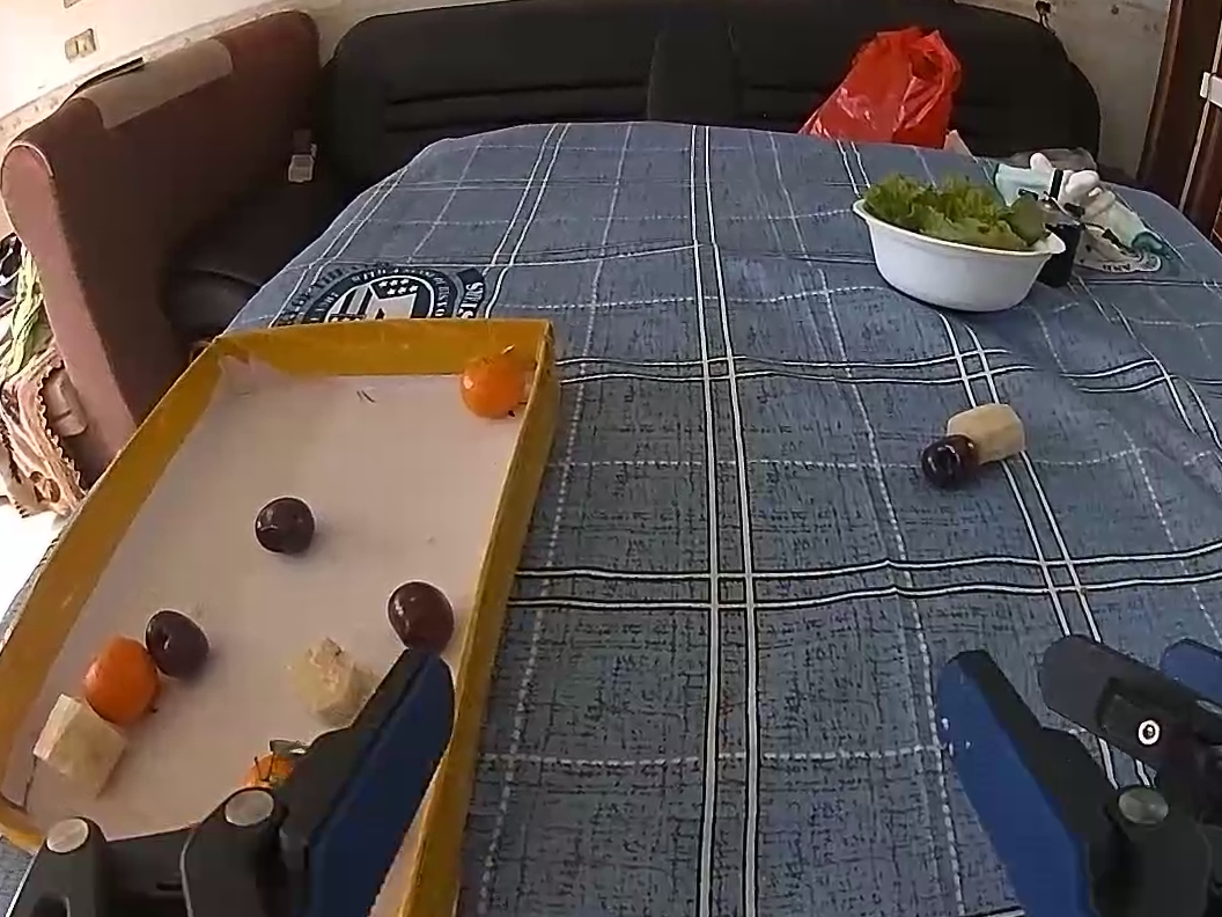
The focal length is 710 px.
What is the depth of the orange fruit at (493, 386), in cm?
38.5
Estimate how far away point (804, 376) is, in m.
0.404
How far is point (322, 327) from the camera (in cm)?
37.9
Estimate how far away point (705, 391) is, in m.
0.398
